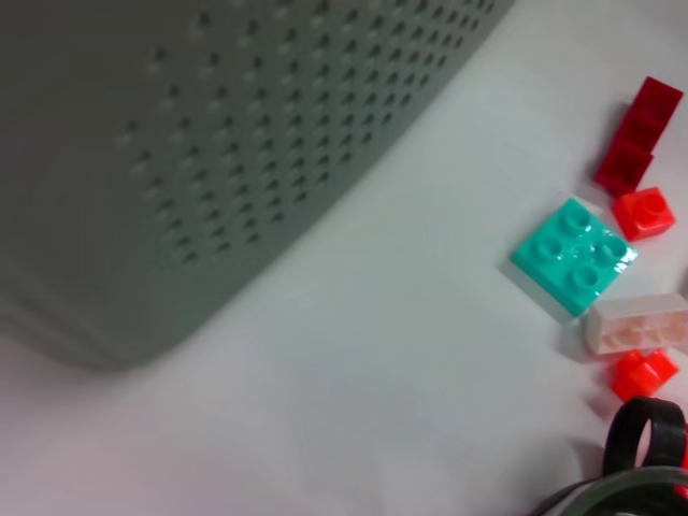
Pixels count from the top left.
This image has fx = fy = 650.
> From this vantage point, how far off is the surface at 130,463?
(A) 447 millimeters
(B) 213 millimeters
B
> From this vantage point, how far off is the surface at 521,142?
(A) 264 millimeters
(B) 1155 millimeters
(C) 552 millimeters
A
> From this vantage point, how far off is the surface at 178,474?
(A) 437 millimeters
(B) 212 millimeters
B
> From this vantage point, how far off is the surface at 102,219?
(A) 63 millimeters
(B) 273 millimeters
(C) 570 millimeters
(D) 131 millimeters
D
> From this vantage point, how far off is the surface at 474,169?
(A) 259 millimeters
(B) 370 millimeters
A
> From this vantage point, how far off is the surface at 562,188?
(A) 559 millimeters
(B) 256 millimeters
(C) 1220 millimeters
B
